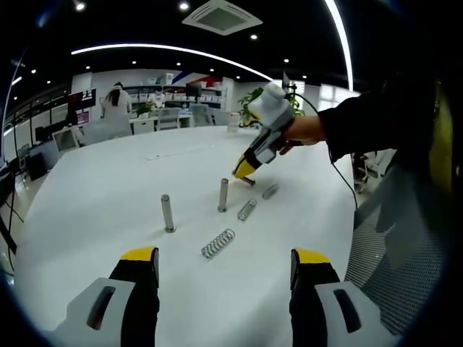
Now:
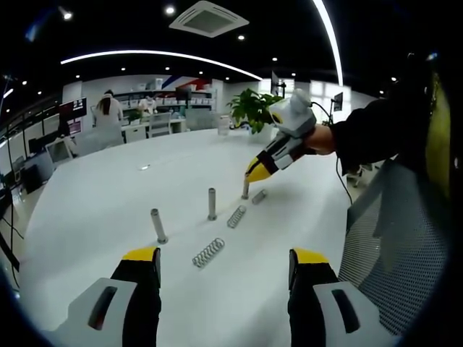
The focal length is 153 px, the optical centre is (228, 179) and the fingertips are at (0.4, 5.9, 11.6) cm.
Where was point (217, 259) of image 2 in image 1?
[227, 250]
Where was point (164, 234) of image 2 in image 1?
[172, 222]
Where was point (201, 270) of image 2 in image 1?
[210, 261]
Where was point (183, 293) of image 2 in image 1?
[190, 284]
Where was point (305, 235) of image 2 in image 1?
[313, 233]
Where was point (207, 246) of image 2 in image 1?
[217, 237]
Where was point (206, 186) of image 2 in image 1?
[216, 179]
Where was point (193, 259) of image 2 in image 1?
[202, 249]
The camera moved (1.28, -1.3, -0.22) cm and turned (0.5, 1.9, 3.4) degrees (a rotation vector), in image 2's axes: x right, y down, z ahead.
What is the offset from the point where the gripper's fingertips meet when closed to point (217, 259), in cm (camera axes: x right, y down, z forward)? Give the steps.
In image 1: (227, 250)
Lens distortion: small
Corrected for the turn = (227, 250) rotated by (-0.5, -1.9, -3.4) degrees = (226, 252)
Shift in x = 226 - 217 = 9 px, too small to triangulate
Depth ≈ 18.8 cm
Right of the camera ≈ -1.4 cm
Down from the camera ≈ 10.9 cm
From the fingertips = (right, down, depth) - fingertips = (-1.4, 10.9, 18.8) - (0.4, 5.9, 11.6) = (-1.8, 5.0, 7.2) cm
Is that point where the fingertips would close? no
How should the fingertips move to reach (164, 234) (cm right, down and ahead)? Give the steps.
In image 1: (172, 222)
Lens distortion: too large to triangulate
Depth ≈ 20.4 cm
Right of the camera ≈ -9.5 cm
Down from the camera ≈ 8.3 cm
From the fingertips = (right, down, depth) - fingertips = (-9.5, 8.3, 20.4) - (0.4, 5.9, 11.6) = (-9.9, 2.4, 8.8) cm
Is that point where the fingertips would close? no
